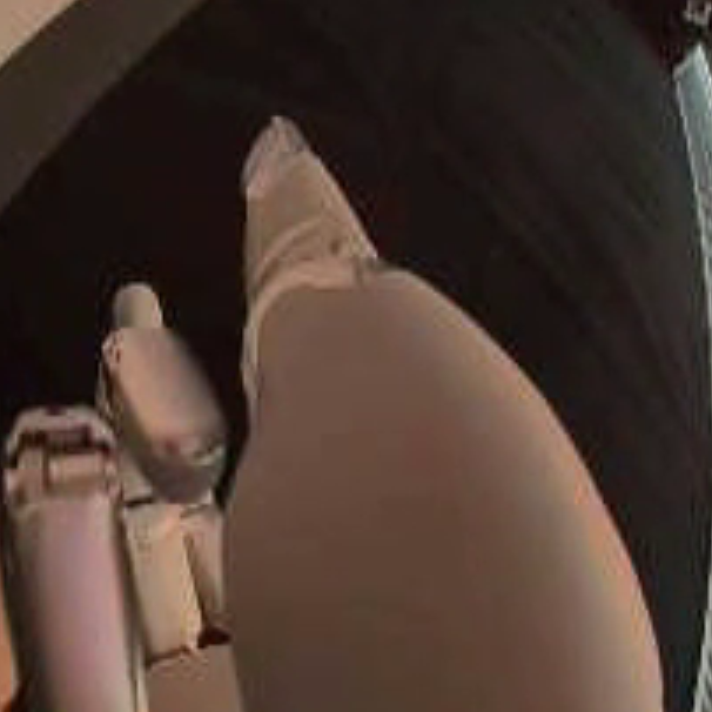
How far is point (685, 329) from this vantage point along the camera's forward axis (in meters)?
1.329

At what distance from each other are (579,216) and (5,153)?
124.3 centimetres

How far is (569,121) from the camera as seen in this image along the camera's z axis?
1282 mm

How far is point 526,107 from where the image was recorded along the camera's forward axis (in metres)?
1.190

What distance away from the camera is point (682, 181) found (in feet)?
5.454

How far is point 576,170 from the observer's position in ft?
4.004

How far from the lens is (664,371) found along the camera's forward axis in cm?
119.5

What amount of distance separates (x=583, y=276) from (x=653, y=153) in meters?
0.871

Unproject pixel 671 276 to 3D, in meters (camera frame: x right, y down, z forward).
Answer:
(1.025, -0.201, 1.362)

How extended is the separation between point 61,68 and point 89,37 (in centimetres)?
3.0

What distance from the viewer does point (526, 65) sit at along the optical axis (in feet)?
4.151

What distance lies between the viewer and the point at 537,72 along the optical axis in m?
1.280

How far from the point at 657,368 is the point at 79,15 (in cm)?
138.7

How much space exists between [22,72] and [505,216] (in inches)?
37.85

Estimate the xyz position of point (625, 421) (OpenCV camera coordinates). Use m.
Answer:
(0.653, 0.122, 1.055)

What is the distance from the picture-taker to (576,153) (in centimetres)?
124.9

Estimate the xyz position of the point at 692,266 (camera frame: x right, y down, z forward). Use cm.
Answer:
(122.3, -25.4, 149.0)

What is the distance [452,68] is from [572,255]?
463 millimetres
